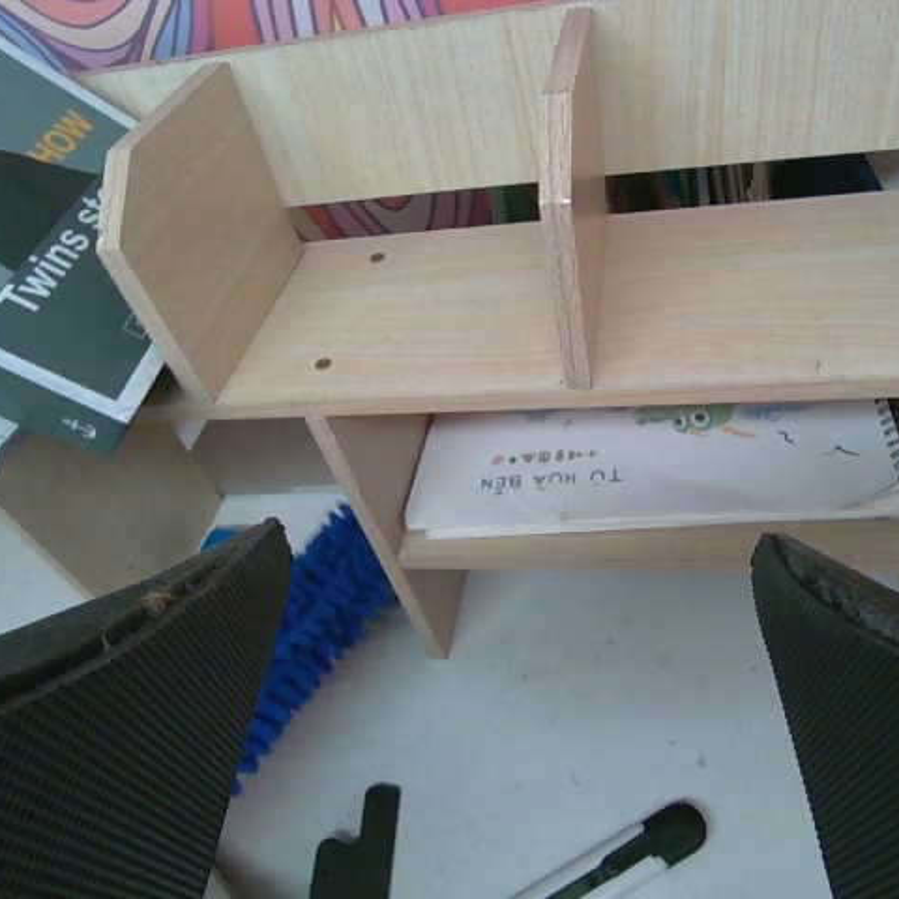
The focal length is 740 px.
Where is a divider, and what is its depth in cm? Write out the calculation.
Location: (199, 248)
Endpoints: (147, 117), (242, 354)
Size in pixels = sqrt((242 - 147)**2 + (354 - 117)**2) = 255 px
Real size ~ 11.4 cm
Distance from the camera = focal length * real size / size in pixels = 740 * 11.4 / 255 = 33.1 cm
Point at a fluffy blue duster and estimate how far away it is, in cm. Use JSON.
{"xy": [339, 590], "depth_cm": 47.2}
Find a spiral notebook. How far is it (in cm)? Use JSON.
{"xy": [656, 467], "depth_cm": 42.8}
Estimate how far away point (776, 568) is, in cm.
13.9
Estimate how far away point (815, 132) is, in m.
0.359
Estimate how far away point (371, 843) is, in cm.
43.9
